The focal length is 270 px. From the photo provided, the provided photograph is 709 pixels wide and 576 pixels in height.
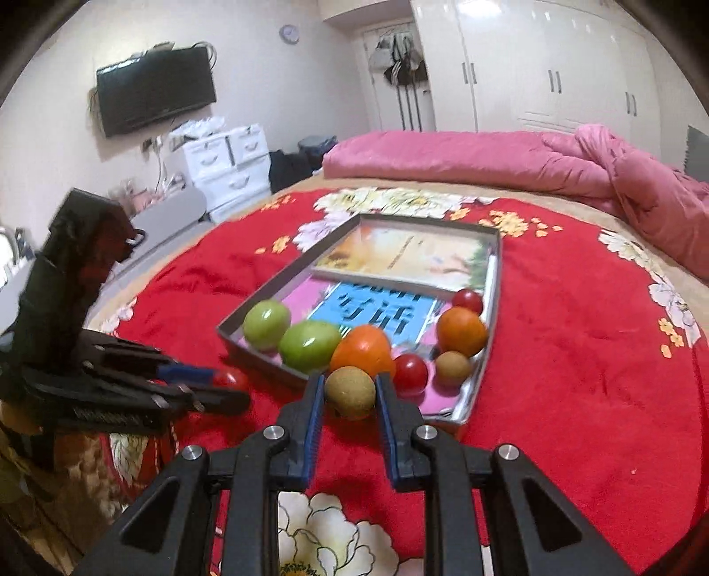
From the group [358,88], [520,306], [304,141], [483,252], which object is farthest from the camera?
[358,88]

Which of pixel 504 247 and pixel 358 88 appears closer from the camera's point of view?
pixel 504 247

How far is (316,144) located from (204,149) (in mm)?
1128

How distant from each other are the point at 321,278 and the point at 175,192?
1306mm

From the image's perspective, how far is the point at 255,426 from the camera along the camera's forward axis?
0.188 m

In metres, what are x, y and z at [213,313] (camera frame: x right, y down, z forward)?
(-0.174, 0.005, 0.312)

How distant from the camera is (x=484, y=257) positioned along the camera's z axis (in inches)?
12.14

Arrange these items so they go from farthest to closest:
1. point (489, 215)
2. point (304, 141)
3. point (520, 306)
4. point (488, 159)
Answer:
point (304, 141) > point (488, 159) > point (489, 215) > point (520, 306)

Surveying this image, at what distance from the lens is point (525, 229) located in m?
0.344

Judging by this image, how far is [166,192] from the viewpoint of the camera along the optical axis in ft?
3.496

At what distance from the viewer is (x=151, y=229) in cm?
96.6

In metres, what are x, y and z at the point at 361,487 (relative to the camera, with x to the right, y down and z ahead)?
(0.006, 0.110, 0.144)

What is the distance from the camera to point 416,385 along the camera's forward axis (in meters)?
0.173

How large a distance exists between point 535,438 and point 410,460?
132 mm

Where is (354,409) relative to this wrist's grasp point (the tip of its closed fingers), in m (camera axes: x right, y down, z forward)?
(0.000, 0.005, -0.022)

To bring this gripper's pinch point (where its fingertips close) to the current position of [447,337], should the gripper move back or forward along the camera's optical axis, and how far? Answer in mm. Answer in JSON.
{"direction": "forward", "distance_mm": 65}

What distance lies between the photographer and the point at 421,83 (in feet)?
7.379

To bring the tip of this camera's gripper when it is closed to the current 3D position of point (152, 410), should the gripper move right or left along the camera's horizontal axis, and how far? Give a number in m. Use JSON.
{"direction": "left", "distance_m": 0.084}

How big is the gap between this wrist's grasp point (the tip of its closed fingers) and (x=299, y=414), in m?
0.046

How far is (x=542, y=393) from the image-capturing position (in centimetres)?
16.0

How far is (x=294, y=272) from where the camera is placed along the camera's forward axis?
32.0 centimetres

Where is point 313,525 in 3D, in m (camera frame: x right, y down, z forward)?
(-0.024, 0.131, 0.127)

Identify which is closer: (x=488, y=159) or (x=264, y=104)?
(x=488, y=159)

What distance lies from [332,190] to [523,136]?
90.1 centimetres

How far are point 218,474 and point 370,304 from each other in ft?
0.753

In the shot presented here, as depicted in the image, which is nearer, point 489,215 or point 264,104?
point 489,215

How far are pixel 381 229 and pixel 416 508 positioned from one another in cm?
37.2
